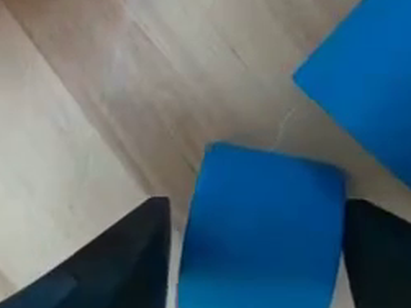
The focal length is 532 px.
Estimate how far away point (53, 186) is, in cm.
12.5
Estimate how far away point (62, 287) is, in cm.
6.9
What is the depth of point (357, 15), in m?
0.10
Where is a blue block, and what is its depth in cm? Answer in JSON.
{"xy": [262, 239], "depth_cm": 10.0}
